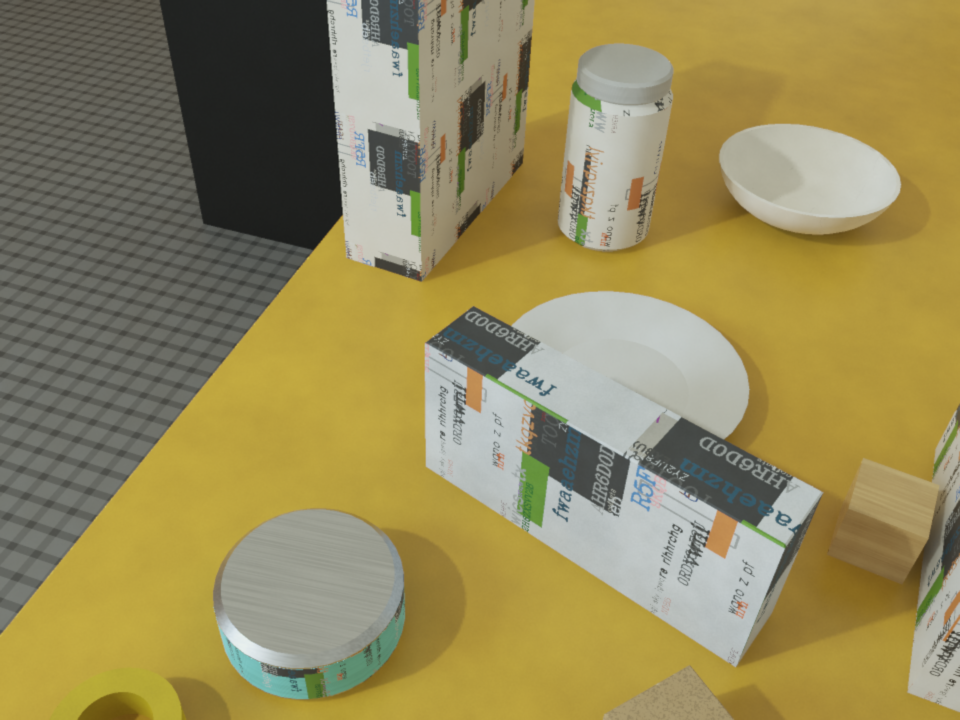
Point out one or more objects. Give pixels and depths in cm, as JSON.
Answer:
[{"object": "jar", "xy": [614, 145], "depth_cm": 61.5}, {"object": "box", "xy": [614, 481], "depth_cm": 42.5}]

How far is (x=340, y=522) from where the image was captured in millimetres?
451

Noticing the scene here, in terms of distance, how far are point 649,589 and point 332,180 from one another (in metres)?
1.507

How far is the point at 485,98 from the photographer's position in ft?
2.121

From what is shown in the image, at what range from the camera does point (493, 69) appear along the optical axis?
2.111ft

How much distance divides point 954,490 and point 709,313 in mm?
205

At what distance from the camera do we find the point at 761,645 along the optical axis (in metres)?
0.449

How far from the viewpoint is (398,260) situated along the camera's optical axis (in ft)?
2.104

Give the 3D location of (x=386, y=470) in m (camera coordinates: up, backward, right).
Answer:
(-0.060, -0.521, -0.051)

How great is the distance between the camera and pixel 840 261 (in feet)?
2.227

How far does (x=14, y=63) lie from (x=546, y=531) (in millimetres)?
2594

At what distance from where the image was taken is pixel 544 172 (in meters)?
0.754

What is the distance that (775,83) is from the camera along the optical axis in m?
0.882

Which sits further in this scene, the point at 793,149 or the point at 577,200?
the point at 793,149

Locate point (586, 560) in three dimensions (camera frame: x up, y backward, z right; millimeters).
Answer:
(-99, -472, 53)

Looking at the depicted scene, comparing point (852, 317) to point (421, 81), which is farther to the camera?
point (852, 317)

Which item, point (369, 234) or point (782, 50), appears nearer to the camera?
point (369, 234)

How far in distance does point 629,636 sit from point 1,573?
1.214 meters
